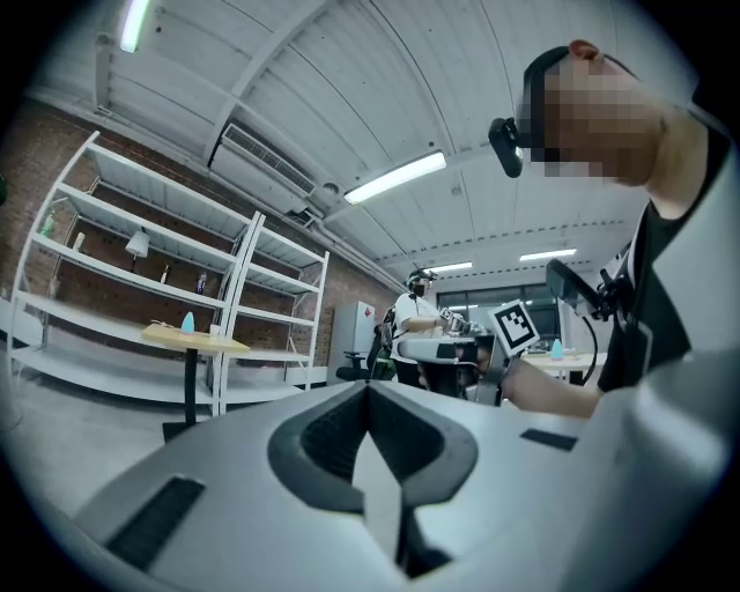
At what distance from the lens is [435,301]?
5.019m

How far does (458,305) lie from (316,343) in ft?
12.776

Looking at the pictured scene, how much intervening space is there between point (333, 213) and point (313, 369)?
2.469m

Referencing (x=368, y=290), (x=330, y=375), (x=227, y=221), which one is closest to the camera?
(x=227, y=221)

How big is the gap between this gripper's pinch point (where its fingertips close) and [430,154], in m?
1.905

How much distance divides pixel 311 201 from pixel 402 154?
4.993 feet

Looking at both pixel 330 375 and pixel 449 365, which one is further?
pixel 330 375

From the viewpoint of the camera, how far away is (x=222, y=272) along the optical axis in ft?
5.471

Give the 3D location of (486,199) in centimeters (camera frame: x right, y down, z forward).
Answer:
(165.8, -136.7, 201.5)

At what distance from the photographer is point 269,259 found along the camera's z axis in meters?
2.227

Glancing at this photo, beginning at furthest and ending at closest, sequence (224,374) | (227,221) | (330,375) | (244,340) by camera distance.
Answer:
(330,375) > (244,340) > (227,221) > (224,374)

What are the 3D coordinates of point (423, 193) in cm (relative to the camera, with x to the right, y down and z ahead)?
(75.6, -141.2, 215.1)

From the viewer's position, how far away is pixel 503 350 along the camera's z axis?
7.02 inches

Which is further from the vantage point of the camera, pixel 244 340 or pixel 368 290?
pixel 368 290

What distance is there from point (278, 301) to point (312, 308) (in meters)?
0.618

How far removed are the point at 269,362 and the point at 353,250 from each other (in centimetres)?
227.1

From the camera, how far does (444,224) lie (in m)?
2.708

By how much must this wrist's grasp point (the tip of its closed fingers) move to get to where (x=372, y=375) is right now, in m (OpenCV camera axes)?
(0.041, 0.936, 1.952)

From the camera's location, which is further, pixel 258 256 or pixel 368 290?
pixel 368 290

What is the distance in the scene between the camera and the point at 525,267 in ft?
11.403

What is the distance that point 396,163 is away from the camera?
1.761m

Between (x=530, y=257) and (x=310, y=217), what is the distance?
4.033 metres

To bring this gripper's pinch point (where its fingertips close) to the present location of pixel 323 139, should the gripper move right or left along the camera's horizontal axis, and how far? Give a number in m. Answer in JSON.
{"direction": "left", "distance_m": 0.509}

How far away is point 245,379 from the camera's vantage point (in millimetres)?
1780

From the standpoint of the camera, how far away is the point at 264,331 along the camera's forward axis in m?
2.083

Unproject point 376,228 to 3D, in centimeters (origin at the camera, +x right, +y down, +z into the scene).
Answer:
(13.4, -122.6, 304.3)

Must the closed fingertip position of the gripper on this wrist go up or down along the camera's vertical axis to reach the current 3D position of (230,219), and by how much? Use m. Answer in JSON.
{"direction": "up", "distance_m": 0.817}
